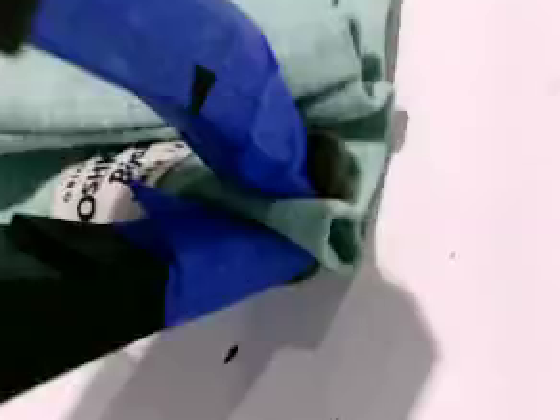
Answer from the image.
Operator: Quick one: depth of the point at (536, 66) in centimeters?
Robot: 10.1 centimetres
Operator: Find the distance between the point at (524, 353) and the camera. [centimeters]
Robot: 9.2 centimetres
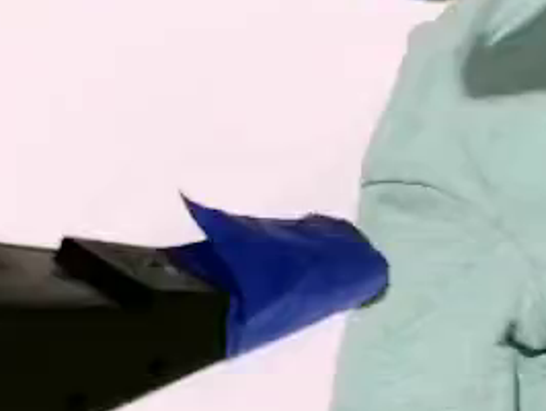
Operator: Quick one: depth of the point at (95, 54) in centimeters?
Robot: 39.1 centimetres
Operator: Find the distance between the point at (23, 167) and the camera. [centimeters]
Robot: 37.1 centimetres
